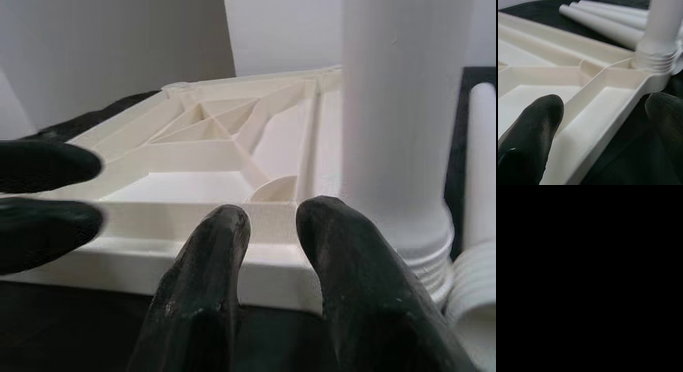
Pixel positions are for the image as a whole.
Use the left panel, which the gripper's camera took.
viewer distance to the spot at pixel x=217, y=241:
7.2 cm
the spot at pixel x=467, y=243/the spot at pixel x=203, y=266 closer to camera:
The spot at pixel x=203, y=266
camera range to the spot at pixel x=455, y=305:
12.1 cm
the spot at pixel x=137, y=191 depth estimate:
28.3 cm
